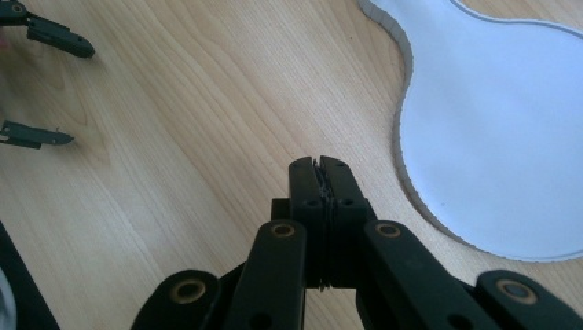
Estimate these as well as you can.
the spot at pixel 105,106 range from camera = 9.6 inches.
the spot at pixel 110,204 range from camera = 9.2 inches.
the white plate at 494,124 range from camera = 8.2 inches.
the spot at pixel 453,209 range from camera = 7.9 inches.
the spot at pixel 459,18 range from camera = 8.6 inches.
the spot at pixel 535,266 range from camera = 8.1 inches.
